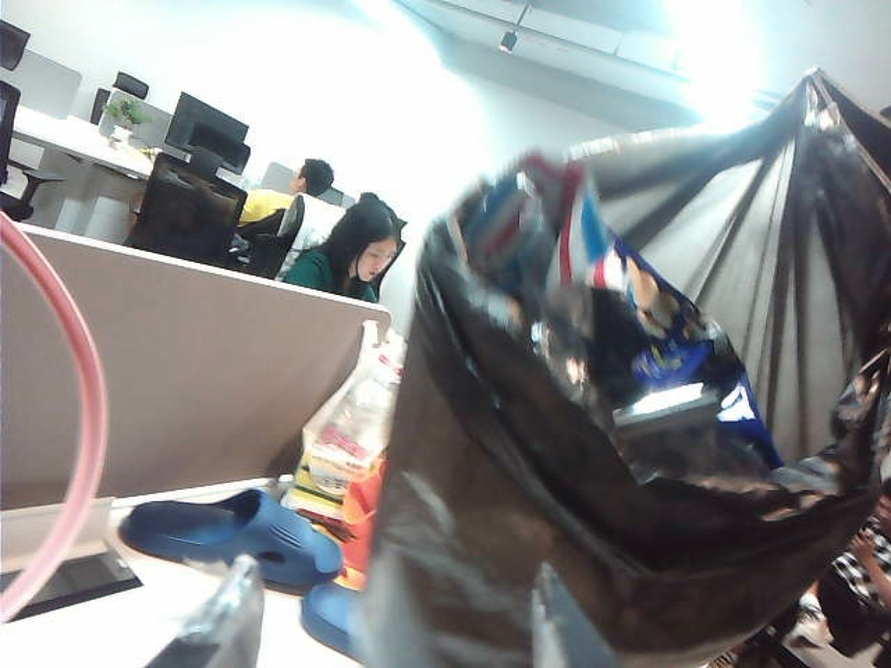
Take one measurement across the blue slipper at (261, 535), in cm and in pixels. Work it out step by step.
Real span ~ 26.7 cm
Endpoints: (139, 506), (339, 554)
Span in the image = sqrt((339 - 139)**2 + (554 - 506)**2) = 206 px
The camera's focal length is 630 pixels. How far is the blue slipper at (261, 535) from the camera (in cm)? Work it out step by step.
Depth = focal length * real span / span in the image = 630 * 26.7 / 206 = 81.7 cm
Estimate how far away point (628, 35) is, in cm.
439.1
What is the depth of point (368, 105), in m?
5.603
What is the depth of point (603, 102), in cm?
516.2
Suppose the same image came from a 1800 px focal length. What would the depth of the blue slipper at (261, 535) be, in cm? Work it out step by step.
Depth = focal length * real span / span in the image = 1800 * 26.7 / 206 = 233.3 cm
